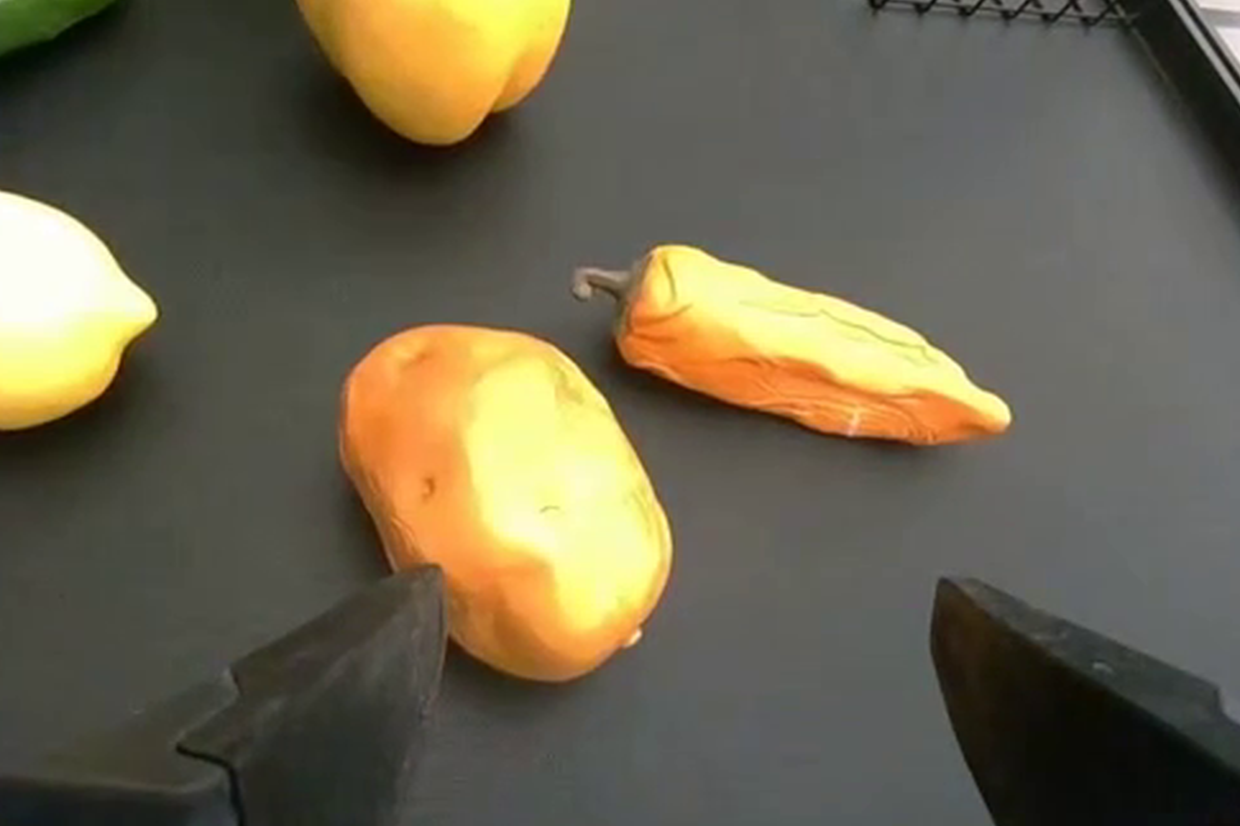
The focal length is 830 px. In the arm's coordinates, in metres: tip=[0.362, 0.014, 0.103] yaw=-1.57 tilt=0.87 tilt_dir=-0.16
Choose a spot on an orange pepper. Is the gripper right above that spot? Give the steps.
Orange pepper: at (804, 346)
Going straight down, the gripper lands at: (582, 741)
Offset right in the picture ≈ 0.058 m
Offset up in the picture ≈ 0.107 m
Picture right, in the arm's axes = (cos(yaw), sin(yaw)) = (cos(-1.57), sin(-1.57)) = (0.001, -1.000)
Picture up, in the arm's axes = (-sin(yaw), cos(yaw)) = (1.000, 0.001)
Move = offset right × picture right + offset up × picture up = 0.058 × (0.001, -1.000) + 0.107 × (1.000, 0.001) = (0.107, -0.058) m
Target = tip + move = (0.362, 0.014) + (0.107, -0.058) = (0.469, -0.044) m
Length of the move = √(0.107² + (-0.058)²) = 0.122 m
Lined up (within 0.02 m)? 0.122 ≥ 0.02, so no
